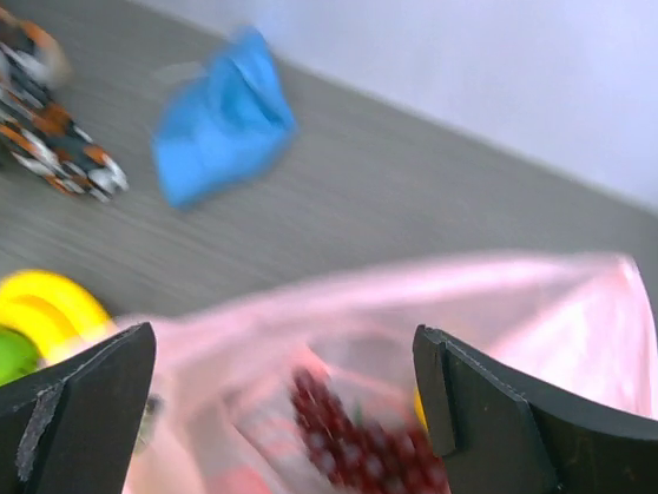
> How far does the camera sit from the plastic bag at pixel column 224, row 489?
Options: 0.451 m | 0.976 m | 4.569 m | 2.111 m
0.451 m
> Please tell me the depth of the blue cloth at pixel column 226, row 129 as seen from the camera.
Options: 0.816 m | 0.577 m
0.577 m
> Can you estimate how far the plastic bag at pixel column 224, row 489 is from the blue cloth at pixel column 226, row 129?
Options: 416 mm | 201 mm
416 mm
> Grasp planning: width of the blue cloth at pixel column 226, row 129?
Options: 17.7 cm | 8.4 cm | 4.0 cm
17.7 cm
